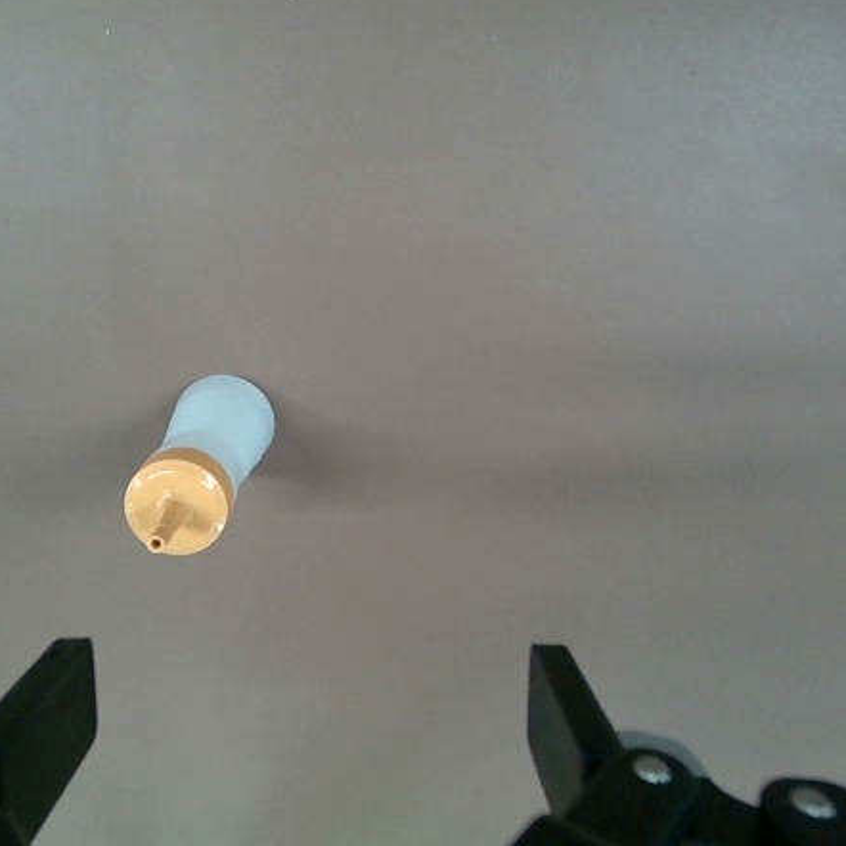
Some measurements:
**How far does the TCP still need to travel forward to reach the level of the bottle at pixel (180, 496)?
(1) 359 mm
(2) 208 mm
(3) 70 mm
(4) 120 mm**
2

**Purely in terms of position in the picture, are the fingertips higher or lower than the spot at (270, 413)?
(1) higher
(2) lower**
2

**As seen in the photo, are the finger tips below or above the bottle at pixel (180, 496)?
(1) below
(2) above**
1

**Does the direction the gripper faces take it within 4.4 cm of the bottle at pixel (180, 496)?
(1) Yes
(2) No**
2

